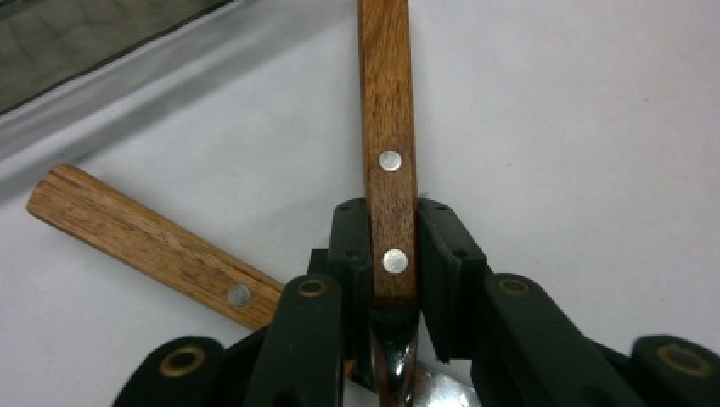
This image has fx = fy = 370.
Q: Give me the range from the camera to the wooden-handled utensil at (389, 128). Measure in inches.
A: 3.5
Q: Work out how far the spot at (180, 228) is from the camera's viewpoint. Measure in inches.
A: 4.0
Q: Is distance camera to the spot at (106, 144) smaller than 8 inches? Answer yes or no.
A: Yes
